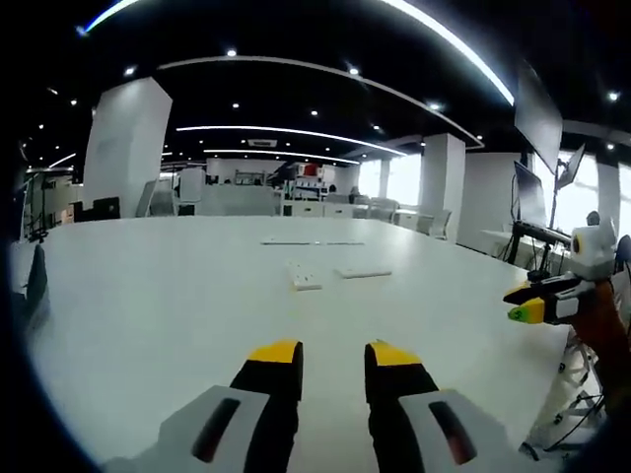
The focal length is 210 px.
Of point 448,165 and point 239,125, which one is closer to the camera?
point 448,165

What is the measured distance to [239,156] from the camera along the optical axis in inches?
221.03

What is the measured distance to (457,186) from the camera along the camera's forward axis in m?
3.840

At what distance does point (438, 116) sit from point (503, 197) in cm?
232.9

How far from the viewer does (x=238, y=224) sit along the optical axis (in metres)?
0.762

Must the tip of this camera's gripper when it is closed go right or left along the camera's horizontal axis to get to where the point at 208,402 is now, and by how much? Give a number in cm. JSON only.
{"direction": "left", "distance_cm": 3.6}

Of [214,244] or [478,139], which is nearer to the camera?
[214,244]

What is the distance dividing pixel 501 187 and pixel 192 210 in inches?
228.00

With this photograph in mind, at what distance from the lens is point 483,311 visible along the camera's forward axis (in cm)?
24.5

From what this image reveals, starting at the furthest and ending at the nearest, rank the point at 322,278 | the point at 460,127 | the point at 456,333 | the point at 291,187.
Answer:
the point at 291,187 > the point at 460,127 > the point at 322,278 > the point at 456,333

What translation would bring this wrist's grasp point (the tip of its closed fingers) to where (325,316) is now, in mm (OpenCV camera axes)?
(-1, 36, 112)

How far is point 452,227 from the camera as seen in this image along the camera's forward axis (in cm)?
402.0

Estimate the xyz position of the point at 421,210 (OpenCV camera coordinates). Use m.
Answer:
(2.142, -0.777, 4.459)

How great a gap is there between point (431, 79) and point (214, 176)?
624.8 centimetres

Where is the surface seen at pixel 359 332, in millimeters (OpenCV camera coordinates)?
(33, 96, 210)

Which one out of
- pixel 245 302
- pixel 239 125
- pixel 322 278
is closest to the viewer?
pixel 245 302

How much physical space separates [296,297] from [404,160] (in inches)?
243.52

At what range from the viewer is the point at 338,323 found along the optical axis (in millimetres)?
225

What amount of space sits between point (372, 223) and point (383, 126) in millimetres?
4364

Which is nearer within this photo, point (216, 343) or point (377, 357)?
point (377, 357)

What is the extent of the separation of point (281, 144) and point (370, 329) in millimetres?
6494

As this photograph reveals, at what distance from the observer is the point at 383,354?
0.087 metres

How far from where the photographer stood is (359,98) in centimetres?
316.1

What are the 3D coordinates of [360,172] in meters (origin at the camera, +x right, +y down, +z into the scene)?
(0.954, -2.168, 6.062)

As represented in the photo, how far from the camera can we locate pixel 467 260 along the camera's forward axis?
1.757ft

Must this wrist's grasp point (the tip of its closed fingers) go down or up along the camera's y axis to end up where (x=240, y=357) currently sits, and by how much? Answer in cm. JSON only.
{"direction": "down", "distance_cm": 5.0}

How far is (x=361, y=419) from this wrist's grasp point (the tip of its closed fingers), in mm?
78
